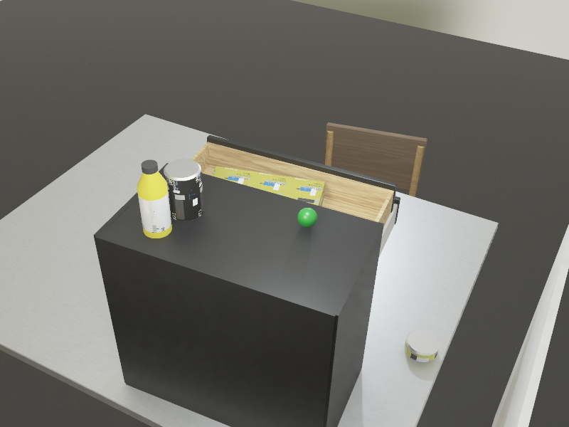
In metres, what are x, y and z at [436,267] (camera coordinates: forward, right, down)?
(1.934, 0.450, 0.161)

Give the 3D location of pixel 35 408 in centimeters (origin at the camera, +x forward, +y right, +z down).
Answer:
(262.0, -100.0, 78.0)

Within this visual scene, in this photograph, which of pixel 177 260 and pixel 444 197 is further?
pixel 444 197

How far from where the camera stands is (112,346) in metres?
1.679

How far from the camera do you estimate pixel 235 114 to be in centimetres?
444.7

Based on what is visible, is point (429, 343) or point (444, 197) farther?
point (444, 197)

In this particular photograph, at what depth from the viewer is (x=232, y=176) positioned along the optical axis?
5.029 ft

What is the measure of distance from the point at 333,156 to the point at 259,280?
168.3 centimetres

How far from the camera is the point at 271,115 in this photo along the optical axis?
14.600ft

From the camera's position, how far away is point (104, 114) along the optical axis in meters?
4.407

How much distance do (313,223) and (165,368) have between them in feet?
1.604

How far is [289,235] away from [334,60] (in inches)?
158.77

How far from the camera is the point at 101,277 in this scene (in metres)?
1.873

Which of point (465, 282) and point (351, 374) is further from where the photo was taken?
point (465, 282)

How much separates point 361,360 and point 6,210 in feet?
8.723

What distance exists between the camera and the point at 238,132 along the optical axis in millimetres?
4270

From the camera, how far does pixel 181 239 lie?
1292 mm
